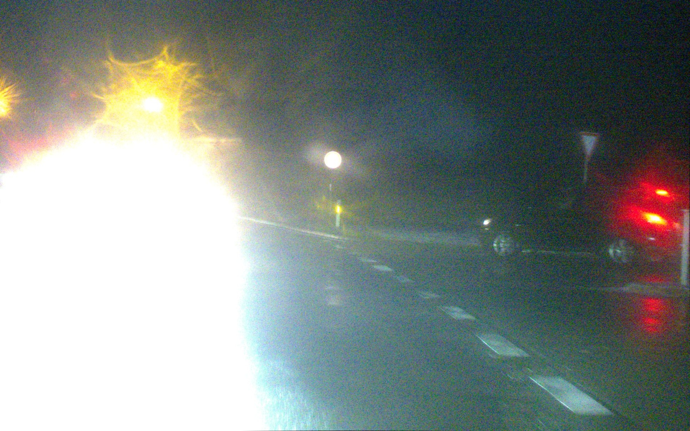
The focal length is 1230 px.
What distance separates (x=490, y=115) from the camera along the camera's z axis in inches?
2962

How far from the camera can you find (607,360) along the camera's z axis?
36.9 feet

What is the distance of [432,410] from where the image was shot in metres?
8.56

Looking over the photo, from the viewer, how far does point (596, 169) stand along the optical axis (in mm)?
30913

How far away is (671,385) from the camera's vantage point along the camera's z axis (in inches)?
389

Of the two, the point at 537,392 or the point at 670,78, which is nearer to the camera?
the point at 537,392

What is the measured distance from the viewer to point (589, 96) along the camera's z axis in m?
30.8

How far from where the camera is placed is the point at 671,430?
313 inches

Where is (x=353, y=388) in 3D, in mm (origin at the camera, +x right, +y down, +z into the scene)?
(86, 1405, 9793)

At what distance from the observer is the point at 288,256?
44.9 metres

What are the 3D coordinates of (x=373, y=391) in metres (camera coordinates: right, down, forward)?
(0.24, 1.38, 9.50)

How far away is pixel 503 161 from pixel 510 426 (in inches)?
1978

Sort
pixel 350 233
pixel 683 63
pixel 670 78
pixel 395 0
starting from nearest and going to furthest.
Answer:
pixel 670 78
pixel 683 63
pixel 350 233
pixel 395 0

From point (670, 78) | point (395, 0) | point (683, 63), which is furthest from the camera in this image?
point (395, 0)

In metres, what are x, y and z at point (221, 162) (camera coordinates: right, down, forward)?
(-6.81, -2.74, 69.19)

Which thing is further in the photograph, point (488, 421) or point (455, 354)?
point (455, 354)

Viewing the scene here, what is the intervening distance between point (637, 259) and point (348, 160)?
67.0 ft

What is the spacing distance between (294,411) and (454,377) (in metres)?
2.05

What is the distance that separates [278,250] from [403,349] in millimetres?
33117

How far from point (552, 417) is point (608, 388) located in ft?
4.34

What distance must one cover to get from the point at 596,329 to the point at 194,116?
61.8 meters

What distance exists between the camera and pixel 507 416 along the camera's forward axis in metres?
8.31

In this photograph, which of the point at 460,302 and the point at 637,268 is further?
the point at 637,268
